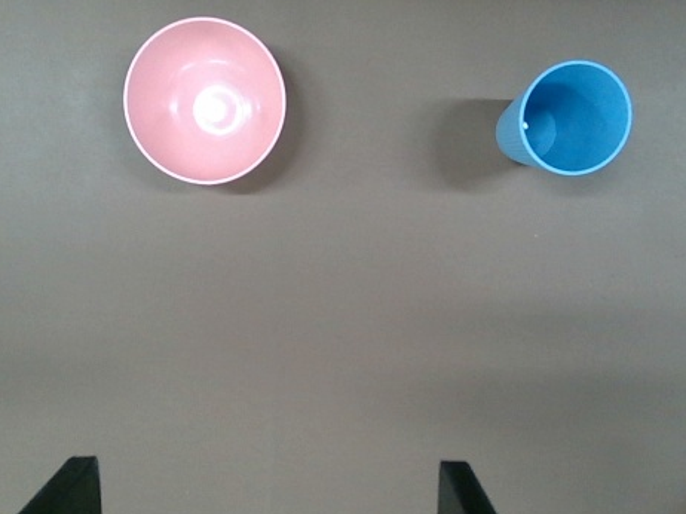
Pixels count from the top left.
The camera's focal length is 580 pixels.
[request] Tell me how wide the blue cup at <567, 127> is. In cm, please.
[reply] 8.9 centimetres
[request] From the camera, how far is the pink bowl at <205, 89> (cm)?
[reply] 51.9 centimetres
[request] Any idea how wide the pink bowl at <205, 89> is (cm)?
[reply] 13.6 centimetres
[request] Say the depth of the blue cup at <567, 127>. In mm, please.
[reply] 506 millimetres
